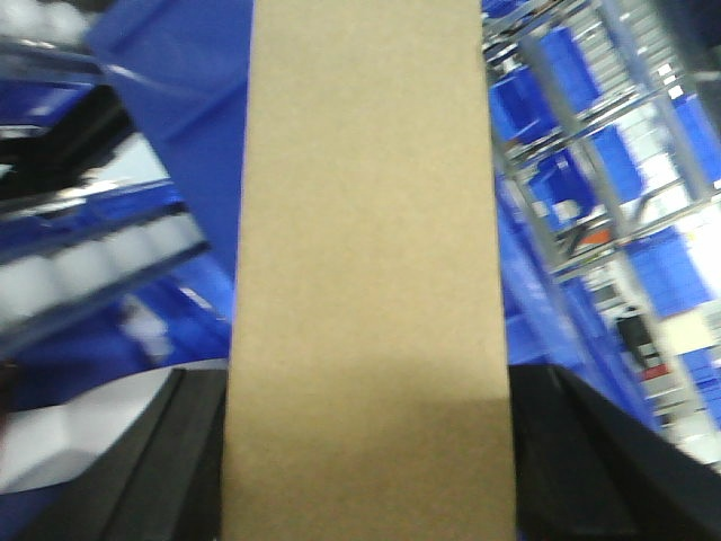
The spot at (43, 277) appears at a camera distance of 26 centimeters.
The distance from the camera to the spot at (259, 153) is 10 centimeters.
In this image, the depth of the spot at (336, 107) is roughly 10 centimeters.
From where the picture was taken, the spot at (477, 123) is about 10 centimeters away.
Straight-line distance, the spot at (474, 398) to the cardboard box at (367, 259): 3 centimeters.
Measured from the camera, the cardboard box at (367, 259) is 10 centimeters away.
